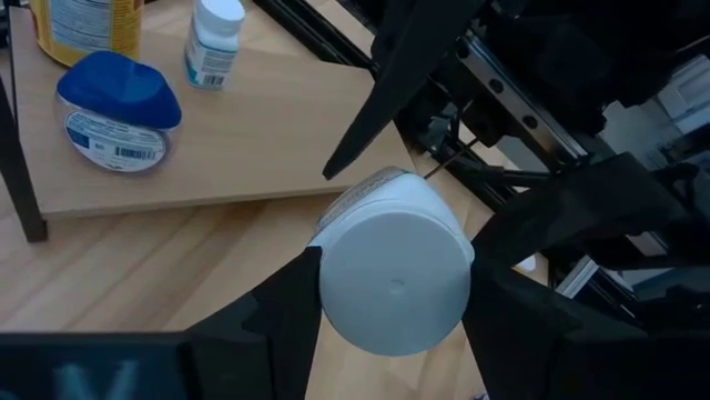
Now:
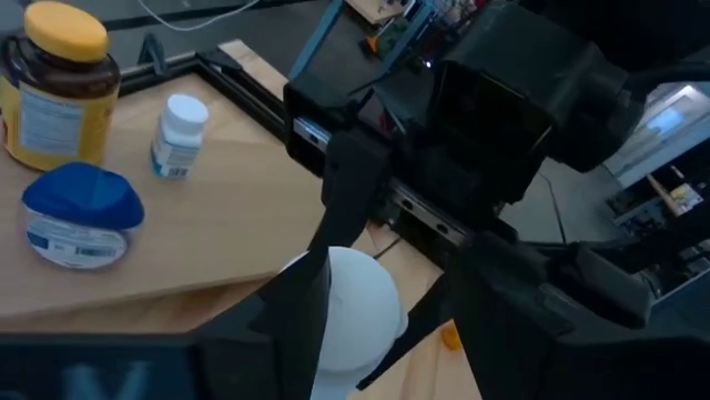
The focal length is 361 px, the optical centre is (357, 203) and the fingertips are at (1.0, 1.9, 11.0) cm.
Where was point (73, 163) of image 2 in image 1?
[103, 52]
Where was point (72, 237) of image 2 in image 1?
[111, 135]
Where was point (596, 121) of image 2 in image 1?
out of view
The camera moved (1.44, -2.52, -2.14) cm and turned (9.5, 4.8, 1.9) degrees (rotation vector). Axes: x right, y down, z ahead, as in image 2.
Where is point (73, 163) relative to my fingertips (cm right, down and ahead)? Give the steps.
Same point in image 1: (103, 52)
Lens distortion: small
With the camera's turn undone = (103, 52) rotated by (-9.5, -4.8, -1.9) degrees = (66, 120)
Disparity in y = 120 - 163 = -43 px
Pixels from centre = 120 - 203 = -83 px
Depth = (focal length * move down - pixels from centre * move ahead) / disparity = (361 * (-2.52) - (-83) * (-2.14)) / (-43) = (-909.72 - 177.62) / (-43) = -1087.34 / (-43) = 25.3 cm
Right of the camera: about -20.2 cm
Down from the camera: about -2.8 cm
Offset = (right, down, depth) - fingertips = (-20.2, -2.8, 25.3) - (1.0, 1.9, 11.0) = (-21.2, -4.7, 14.3) cm
Between the fingers? no
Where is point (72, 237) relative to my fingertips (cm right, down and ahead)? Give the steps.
Same point in image 1: (111, 135)
Lens distortion: small
With the camera's turn undone = (111, 135) rotated by (-9.5, -4.8, -1.9) degrees = (67, 202)
Disparity in y = 202 - 237 = -35 px
Pixels from centre = 202 - 203 = -1 px
Depth = (focal length * move down - pixels from centre * move ahead) / disparity = (361 * (-2.52) - (-1) * (-2.14)) / (-35) = (-909.72 - 2.14) / (-35) = -911.86 / (-35) = 26.1 cm
Right of the camera: about -20.9 cm
Down from the camera: about 2.5 cm
Offset = (right, down, depth) - fingertips = (-20.9, 2.5, 26.1) - (1.0, 1.9, 11.0) = (-21.9, 0.6, 15.1) cm
Between the fingers? no
